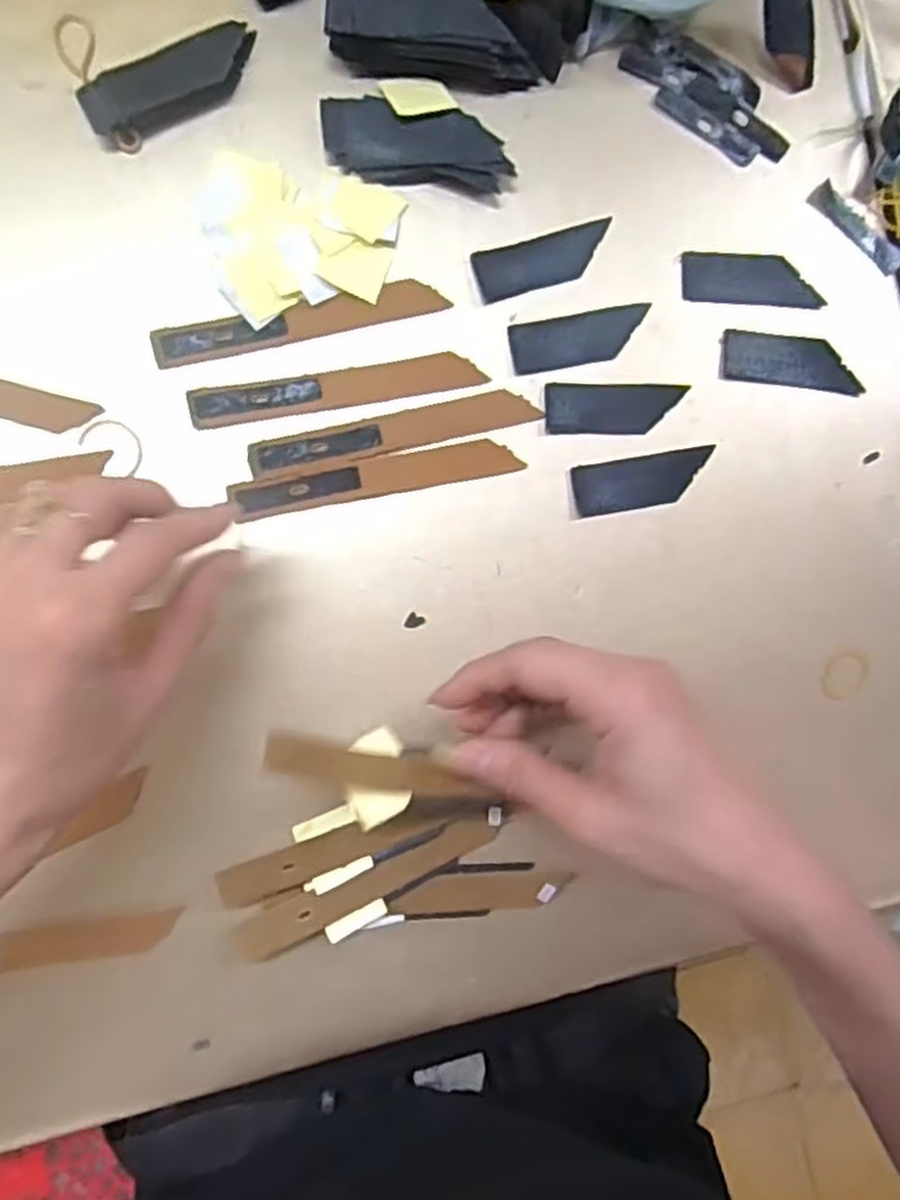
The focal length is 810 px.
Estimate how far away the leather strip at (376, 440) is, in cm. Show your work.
Opposite edges: (250, 465), (531, 403)
Real size: about 12.7 cm
Size in pixels = sqrt((531 - 250)^2 + (465 - 403)^2) = 288 px
Distance from the camera = focal length * real size / size in pixels = 810 * 12.7 / 288 = 35.7 cm
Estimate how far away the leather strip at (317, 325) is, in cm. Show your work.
Opposite edges: (152, 351), (441, 293)
Real size: about 12.9 cm
Size in pixels = sqrt((441 - 152)^2 + (351 - 293)^2) = 295 px
Distance from the camera = focal length * real size / size in pixels = 810 * 12.9 / 295 = 35.4 cm
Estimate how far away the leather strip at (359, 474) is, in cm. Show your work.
Opposite edges: (232, 504), (512, 453)
Real size: about 12.5 cm
Size in pixels = sqrt((512 - 232)^2 + (504 - 453)^2) = 285 px
Distance from the camera = focal length * real size / size in pixels = 810 * 12.5 / 285 = 35.5 cm
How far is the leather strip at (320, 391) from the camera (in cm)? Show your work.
Opposite edges: (189, 411), (478, 368)
Real size: about 12.8 cm
Size in pixels = sqrt((478 - 189)^2 + (411 - 368)^2) = 292 px
Distance from the camera = focal length * real size / size in pixels = 810 * 12.8 / 292 = 35.5 cm
